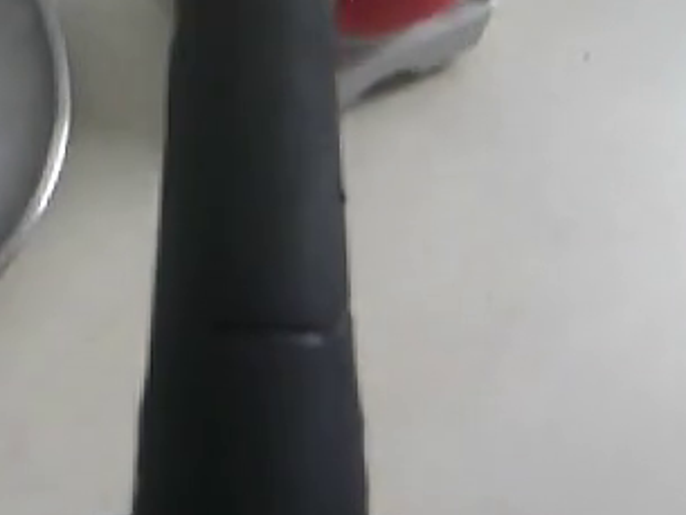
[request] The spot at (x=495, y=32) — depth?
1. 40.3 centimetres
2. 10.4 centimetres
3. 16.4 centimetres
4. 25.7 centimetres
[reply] 1.
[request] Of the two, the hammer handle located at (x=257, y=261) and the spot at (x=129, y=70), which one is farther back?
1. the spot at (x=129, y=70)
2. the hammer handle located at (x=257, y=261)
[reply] 1.
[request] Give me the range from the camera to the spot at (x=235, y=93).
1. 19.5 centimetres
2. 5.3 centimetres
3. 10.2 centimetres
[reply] 3.
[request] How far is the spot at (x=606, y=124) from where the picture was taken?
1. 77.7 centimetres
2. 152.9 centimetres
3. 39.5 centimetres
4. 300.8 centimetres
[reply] 3.
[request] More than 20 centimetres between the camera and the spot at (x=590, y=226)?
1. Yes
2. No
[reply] 1.
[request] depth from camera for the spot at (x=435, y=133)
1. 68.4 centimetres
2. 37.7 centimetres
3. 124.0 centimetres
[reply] 2.
